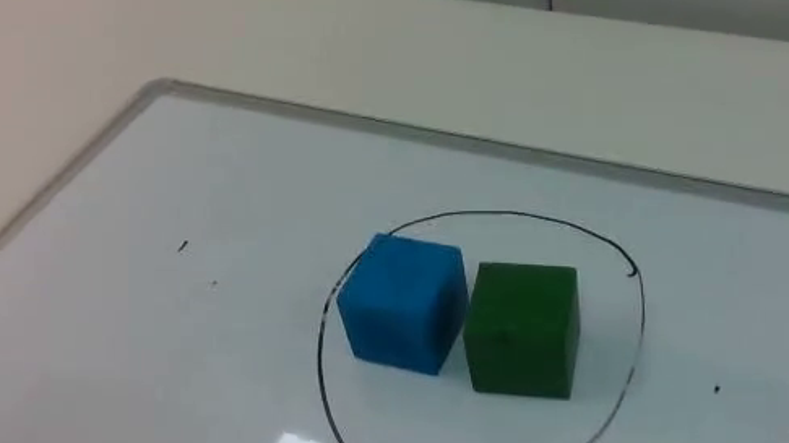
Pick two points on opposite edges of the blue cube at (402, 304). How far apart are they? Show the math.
Real size ~ 6.7 cm
Opposite edges: (389, 364), (416, 240)
Size in pixels = sqrt((416 - 389)**2 + (364 - 240)**2) = 127 px
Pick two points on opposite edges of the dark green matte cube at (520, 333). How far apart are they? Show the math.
Real size ~ 6.5 cm
Opposite edges: (517, 393), (525, 265)
Size in pixels = sqrt((525 - 517)**2 + (393 - 265)**2) = 128 px
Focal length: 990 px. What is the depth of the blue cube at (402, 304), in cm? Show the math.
Depth = focal length * real size / size in pixels = 990 * 6.7 / 127 = 52.2 cm
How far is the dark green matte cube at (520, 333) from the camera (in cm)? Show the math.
Depth = focal length * real size / size in pixels = 990 * 6.5 / 128 = 50.3 cm
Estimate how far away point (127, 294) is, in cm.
58.8
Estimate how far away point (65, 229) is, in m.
0.635
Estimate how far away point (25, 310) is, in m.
0.588
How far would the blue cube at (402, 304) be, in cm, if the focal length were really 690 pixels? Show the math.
Depth = focal length * real size / size in pixels = 690 * 6.7 / 127 = 36.4 cm
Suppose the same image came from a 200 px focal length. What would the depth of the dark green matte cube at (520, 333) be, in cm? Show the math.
Depth = focal length * real size / size in pixels = 200 * 6.5 / 128 = 10.2 cm
